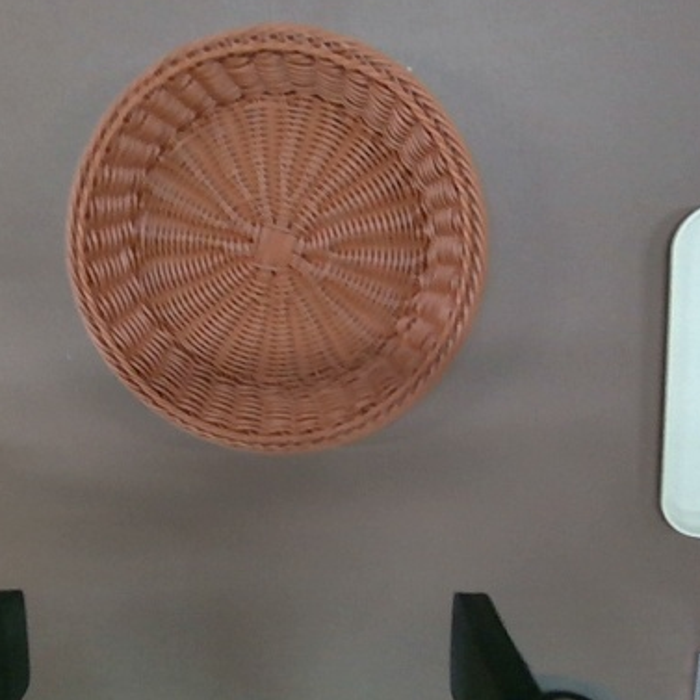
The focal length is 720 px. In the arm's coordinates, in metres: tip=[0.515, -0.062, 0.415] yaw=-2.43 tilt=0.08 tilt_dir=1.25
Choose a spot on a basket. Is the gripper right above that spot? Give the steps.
Basket: at (277, 238)
Spot straight below the gripper: (316, 331)
Offset right in the image ≈ -0.028 m
Offset up in the image ≈ 0.072 m
Image right, in the arm's axes = (cos(yaw), sin(yaw)) = (cos(-2.43), sin(-2.43)) = (-0.757, -0.653)
Image up, in the arm's axes = (-sin(yaw), cos(yaw)) = (0.653, -0.757)
Move = offset right × image right + offset up × image up = -0.028 × (-0.757, -0.653) + 0.072 × (0.653, -0.757) = (0.068, -0.036) m
Target = tip + move = (0.515, -0.062) + (0.068, -0.036) = (0.583, -0.098) m
Length of the move = √(0.068² + (-0.036)²) = 0.077 m
Lined up (within 0.02 m)? 0.077 ≥ 0.02, so no
